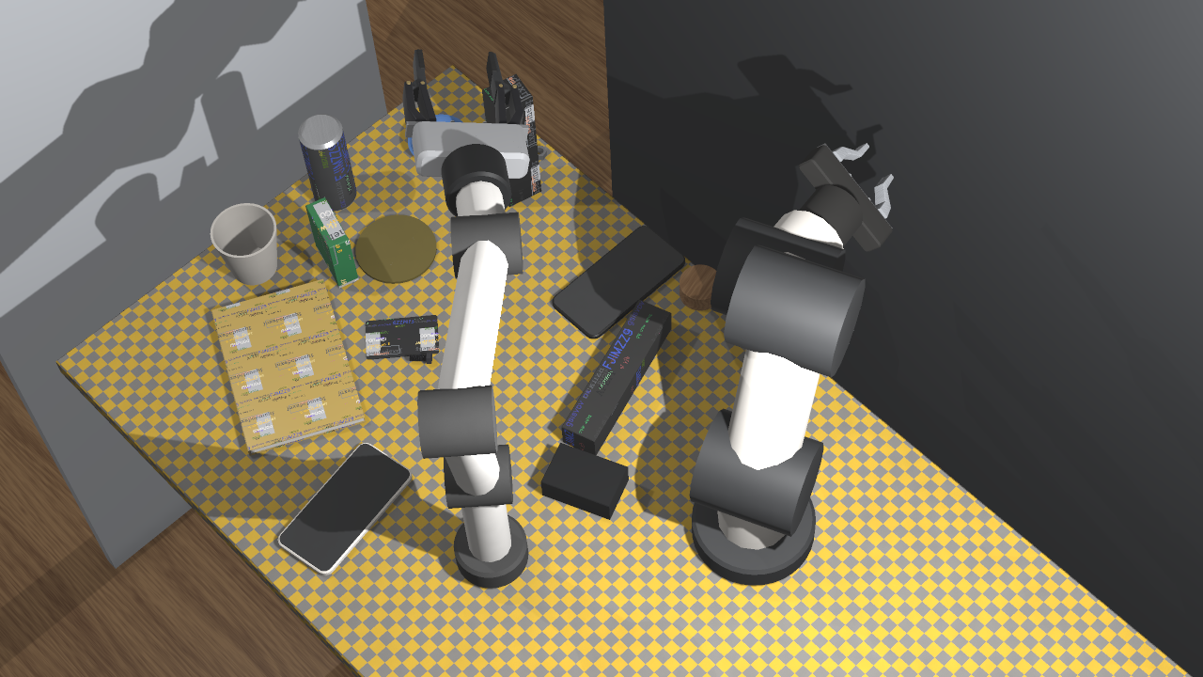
Question: At what distance from the camera does the can at pixel 327,161 appear?
Answer: 2.47m

Question: depth from camera for the book at pixel 287,367
Answer: 2.43m

Question: Give the 3D distance separating the can at pixel 327,161 and the cylinder at pixel 696,287.
Answer: 0.46m

Question: If I drew a straight line from the phone at pixel 618,282 to the point at 299,212, how long would it be?
Answer: 0.41m

